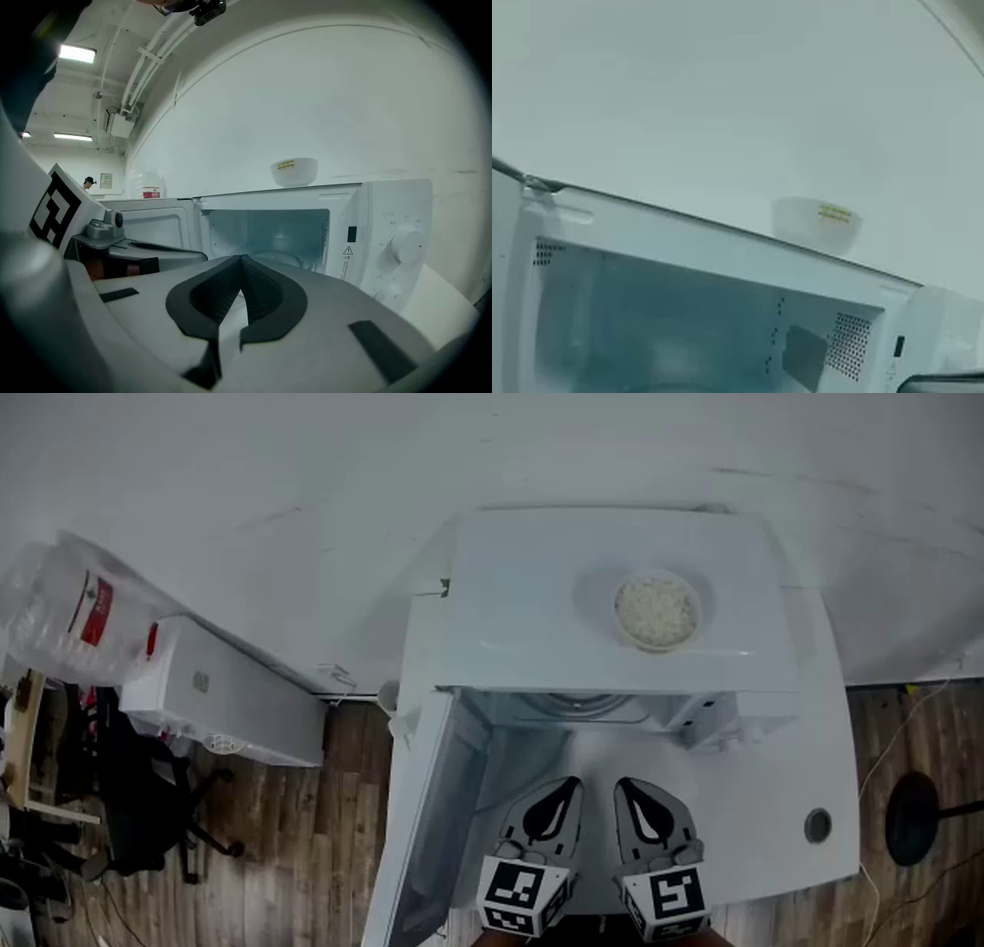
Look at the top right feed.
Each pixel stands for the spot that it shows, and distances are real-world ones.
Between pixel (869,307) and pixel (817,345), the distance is 9.5 cm.
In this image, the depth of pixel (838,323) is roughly 25.9 cm.
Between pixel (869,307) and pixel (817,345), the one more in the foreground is pixel (869,307).
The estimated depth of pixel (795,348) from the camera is 31.4 cm.
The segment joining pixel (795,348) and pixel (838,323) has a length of 9.2 cm.
